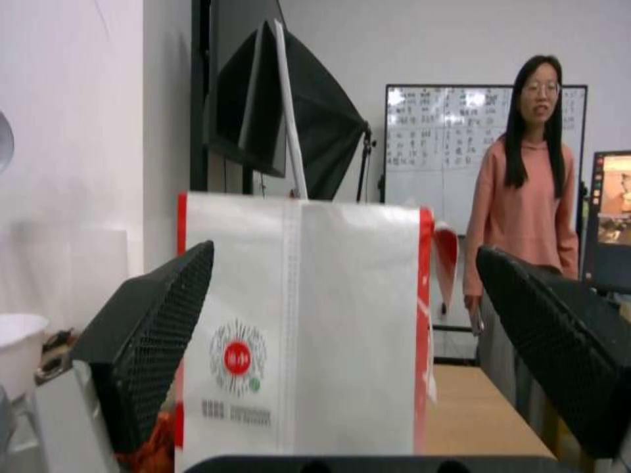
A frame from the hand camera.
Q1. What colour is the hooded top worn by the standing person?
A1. The hooded top is pink.

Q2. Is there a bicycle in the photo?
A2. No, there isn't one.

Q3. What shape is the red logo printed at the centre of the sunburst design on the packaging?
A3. Circle

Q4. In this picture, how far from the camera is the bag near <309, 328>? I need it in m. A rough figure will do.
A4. roughly 0.2m

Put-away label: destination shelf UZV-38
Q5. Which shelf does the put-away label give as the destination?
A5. The label gives shelf UZV-38 as the destination.

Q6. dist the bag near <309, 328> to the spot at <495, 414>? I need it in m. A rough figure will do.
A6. roughly 0.5m

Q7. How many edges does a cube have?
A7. Twelve edges

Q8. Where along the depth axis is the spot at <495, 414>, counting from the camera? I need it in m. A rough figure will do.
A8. roughly 0.6m

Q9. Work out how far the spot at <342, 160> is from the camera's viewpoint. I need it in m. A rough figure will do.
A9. roughly 1.4m

